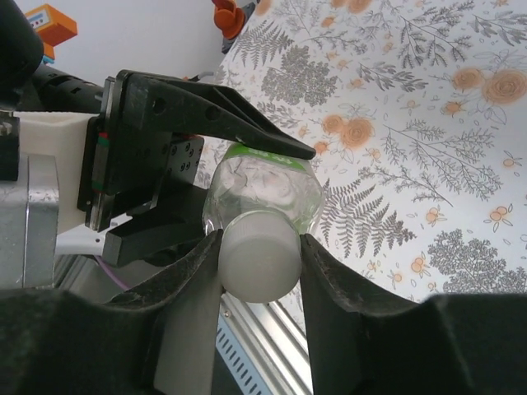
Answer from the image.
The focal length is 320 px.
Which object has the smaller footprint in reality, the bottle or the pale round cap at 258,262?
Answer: the pale round cap
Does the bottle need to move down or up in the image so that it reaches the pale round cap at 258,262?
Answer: down
